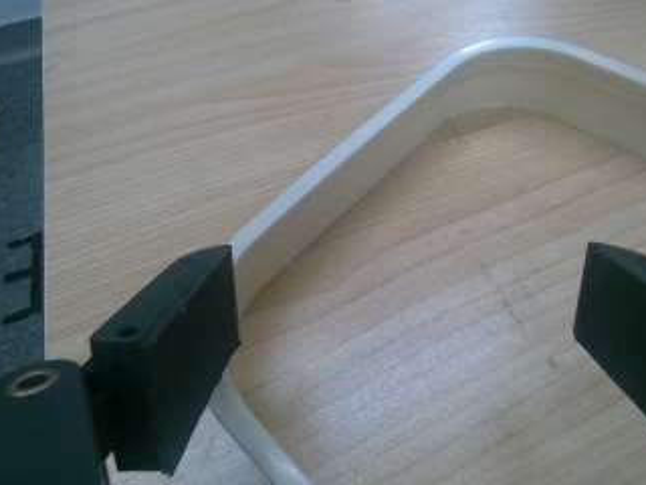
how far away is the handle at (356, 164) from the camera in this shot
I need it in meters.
0.149 m.
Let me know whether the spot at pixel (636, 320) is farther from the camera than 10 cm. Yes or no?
No.
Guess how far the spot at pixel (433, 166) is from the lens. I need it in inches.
6.9 in.
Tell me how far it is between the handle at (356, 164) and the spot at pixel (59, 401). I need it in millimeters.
112 mm.
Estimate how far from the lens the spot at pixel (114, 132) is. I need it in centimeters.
20.7 cm.
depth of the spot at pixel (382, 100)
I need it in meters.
0.200 m.
